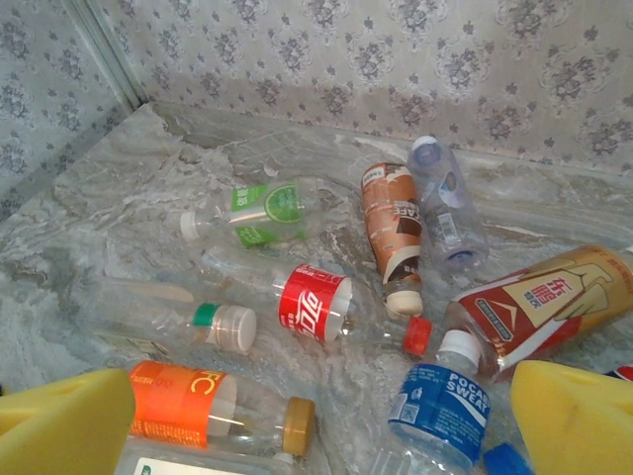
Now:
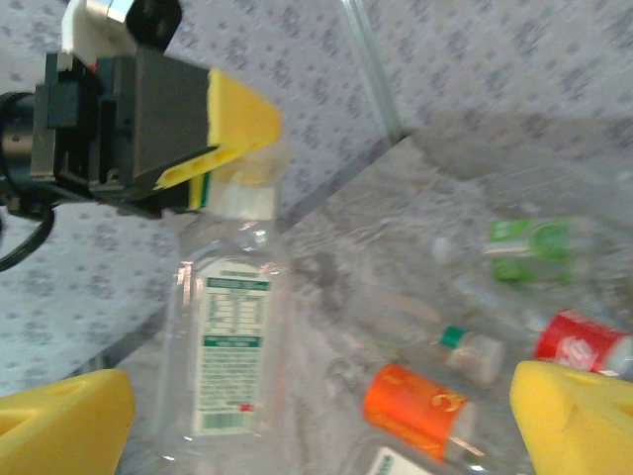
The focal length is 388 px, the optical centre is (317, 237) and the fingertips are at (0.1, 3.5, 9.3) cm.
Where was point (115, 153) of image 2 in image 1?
out of view
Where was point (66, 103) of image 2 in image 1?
out of view
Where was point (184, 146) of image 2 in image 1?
out of view
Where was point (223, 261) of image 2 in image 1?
out of view
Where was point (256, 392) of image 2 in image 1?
out of view
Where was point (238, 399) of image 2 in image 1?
out of view
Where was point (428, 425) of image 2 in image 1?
[187, 415]
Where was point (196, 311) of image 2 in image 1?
out of view
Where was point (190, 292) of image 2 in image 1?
out of view
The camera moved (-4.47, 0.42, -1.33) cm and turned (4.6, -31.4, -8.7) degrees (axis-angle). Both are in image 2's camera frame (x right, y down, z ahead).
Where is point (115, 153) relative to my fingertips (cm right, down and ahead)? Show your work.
Match in image 1: out of view, so can't triangulate
Estimated depth ~ 17.2 cm
Right of the camera ~ -9.1 cm
Down from the camera ~ -3.8 cm
Offset = (right, down, depth) - fingertips = (-9.1, -3.8, 17.2) - (0.1, 3.5, 9.3) = (-9.2, -7.3, 7.9) cm
Between the fingers? no
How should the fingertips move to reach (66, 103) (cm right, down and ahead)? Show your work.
Match in image 1: out of view, so can't triangulate
Estimated depth ~ 15.7 cm
Right of the camera ~ -10.3 cm
Down from the camera ~ -5.5 cm
Offset = (right, down, depth) - fingertips = (-10.3, -5.5, 15.7) - (0.1, 3.5, 9.3) = (-10.4, -9.0, 6.4) cm
Between the fingers? no
